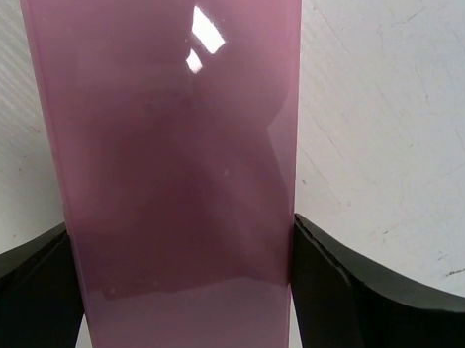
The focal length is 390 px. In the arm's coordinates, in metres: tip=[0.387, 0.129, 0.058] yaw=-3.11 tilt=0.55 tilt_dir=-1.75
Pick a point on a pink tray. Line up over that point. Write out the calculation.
Pink tray: pixel (163, 36)
Going straight down, the gripper lands at: (192, 220)
Offset right in the image: about -0.010 m
Offset up in the image: about 0.067 m
Image right, in the arm's axes = (cos(yaw), sin(yaw)) = (cos(-3.11), sin(-3.11)) = (-1.000, -0.032)
Image up, in the arm's axes = (-sin(yaw), cos(yaw)) = (0.032, -1.000)
Move = offset right * image right + offset up * image up = -0.010 * (-1.000, -0.032) + 0.067 * (0.032, -1.000) = (0.012, -0.067) m
Target = tip + move = (0.387, 0.129) + (0.012, -0.067) = (0.399, 0.062) m
Distance to move = sqrt(0.012^2 + (-0.067)^2) = 0.068 m
Lined up to begin with (within 0.02 m)? 0.068 >= 0.02, so no
